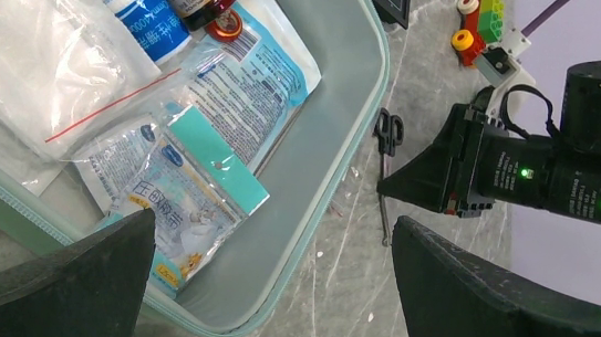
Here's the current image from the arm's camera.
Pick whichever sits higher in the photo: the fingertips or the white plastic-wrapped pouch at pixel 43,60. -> The white plastic-wrapped pouch at pixel 43,60.
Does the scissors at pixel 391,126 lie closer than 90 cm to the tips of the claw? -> Yep.
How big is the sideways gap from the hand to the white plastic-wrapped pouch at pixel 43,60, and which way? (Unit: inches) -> Left 4.6 in.
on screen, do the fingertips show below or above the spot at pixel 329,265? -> Above.
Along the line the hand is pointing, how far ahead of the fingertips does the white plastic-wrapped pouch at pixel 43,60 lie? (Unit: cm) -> About 9.5 cm.
